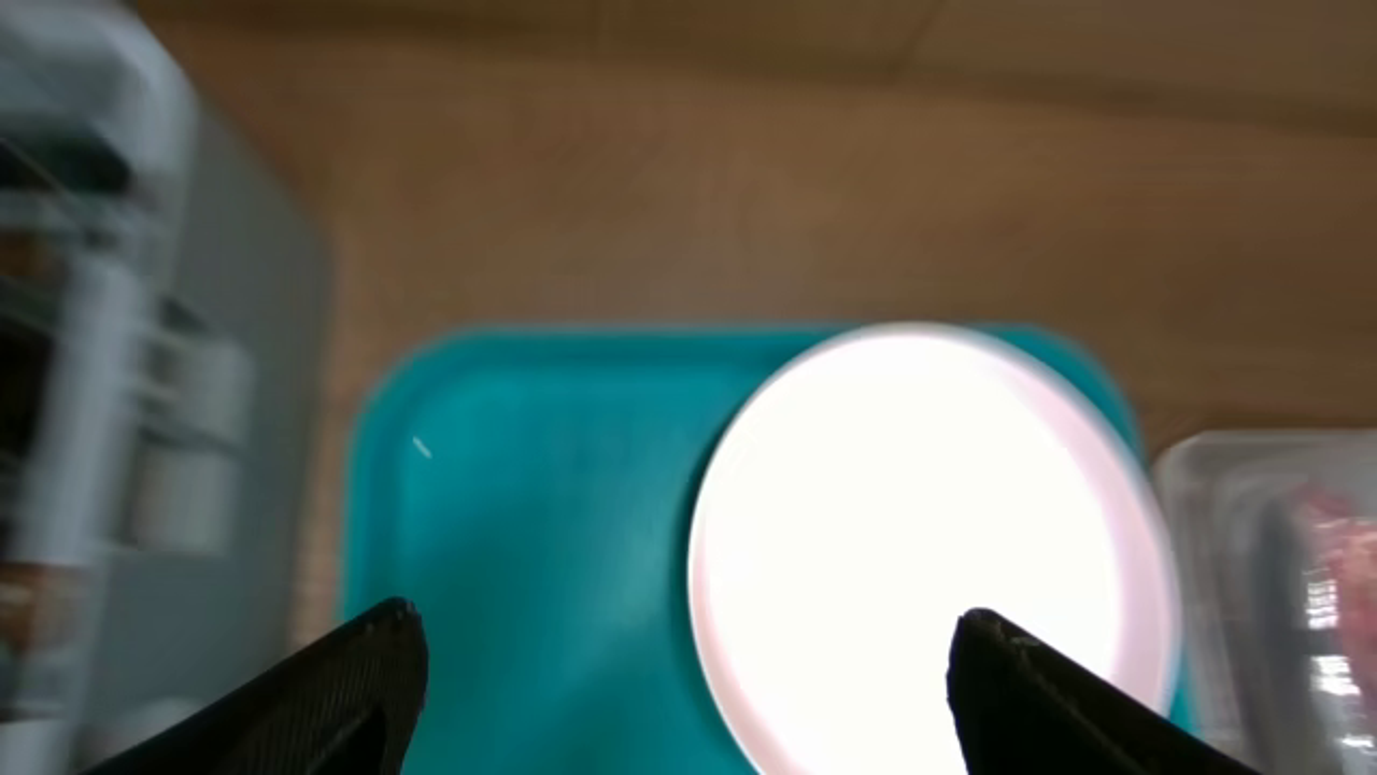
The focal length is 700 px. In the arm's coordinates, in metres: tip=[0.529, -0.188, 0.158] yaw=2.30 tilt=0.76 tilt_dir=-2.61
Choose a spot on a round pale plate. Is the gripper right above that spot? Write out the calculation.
Round pale plate: at (937, 547)
Where the gripper would land: (604, 610)
Error right in the image ≈ 0.126 m
Error up in the image ≈ 0.023 m
Image right, in the arm's axes = (cos(yaw), sin(yaw)) = (cos(2.30), sin(2.30)) = (-0.666, 0.746)
Image up, in the arm's axes = (-sin(yaw), cos(yaw)) = (-0.746, -0.666)
Move = error right × image right + error up × image up = 0.126 × (-0.666, 0.746) + 0.023 × (-0.746, -0.666) = (-0.101, 0.079) m
Goal = tip + move = (0.529, -0.188) + (-0.101, 0.079) = (0.428, -0.109) m
Length of the move = √((-0.101)² + 0.079²) = 0.128 m
Lined up (within 0.02 m)? 0.128 ≥ 0.02, so no
